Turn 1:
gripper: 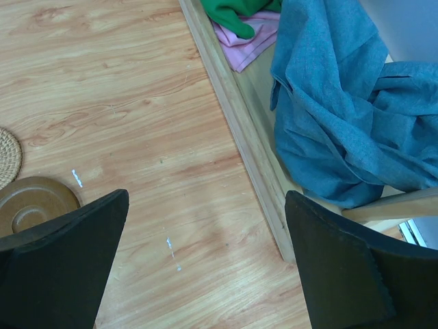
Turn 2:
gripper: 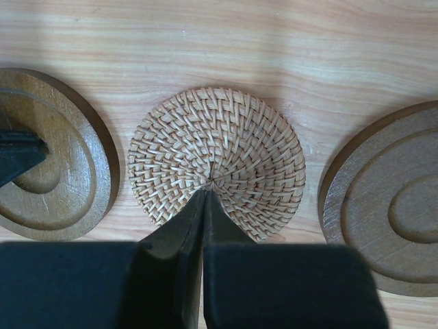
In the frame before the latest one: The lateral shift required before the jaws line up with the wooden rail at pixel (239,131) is 3 centimeters to the right.
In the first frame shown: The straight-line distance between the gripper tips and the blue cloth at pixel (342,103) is 18 centimeters.
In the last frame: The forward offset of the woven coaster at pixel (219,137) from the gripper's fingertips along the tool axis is 2 centimeters.
